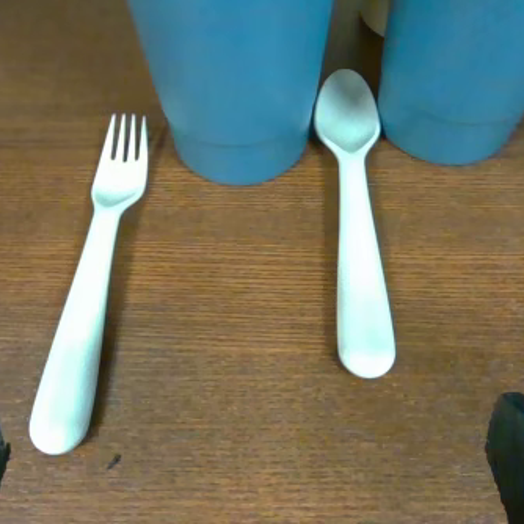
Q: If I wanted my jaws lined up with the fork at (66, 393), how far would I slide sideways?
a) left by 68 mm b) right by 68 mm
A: a)
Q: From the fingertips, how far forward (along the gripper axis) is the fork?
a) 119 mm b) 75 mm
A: b)
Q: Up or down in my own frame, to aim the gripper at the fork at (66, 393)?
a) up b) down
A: b)
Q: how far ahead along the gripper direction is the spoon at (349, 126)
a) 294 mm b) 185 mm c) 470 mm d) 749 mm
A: b)
